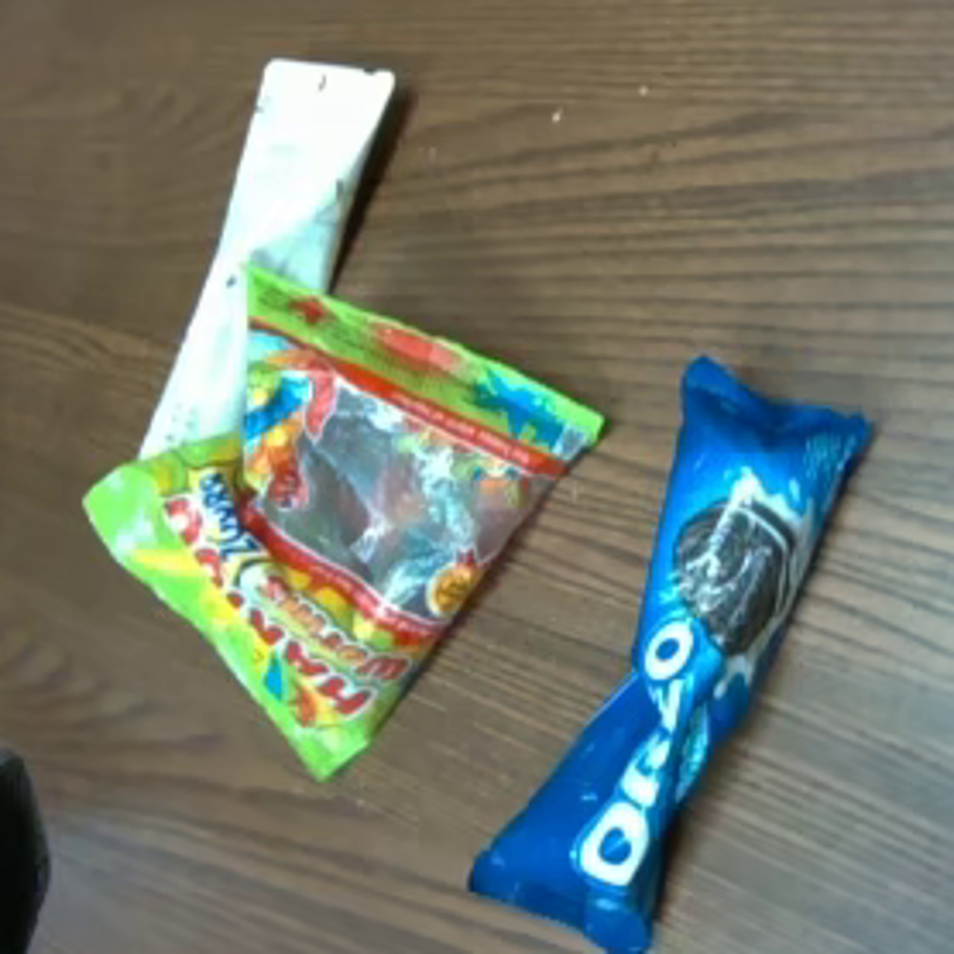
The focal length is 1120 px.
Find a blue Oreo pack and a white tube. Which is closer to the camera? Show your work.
Blue Oreo pack: pixel (571, 859), depth ≈ 33.6 cm
White tube: pixel (320, 104), depth ≈ 47.7 cm
Comparison: 33.6 < 47.7
Answer: blue Oreo pack
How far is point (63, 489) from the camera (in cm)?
56.4
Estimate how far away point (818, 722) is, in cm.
34.7
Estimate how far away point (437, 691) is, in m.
0.42
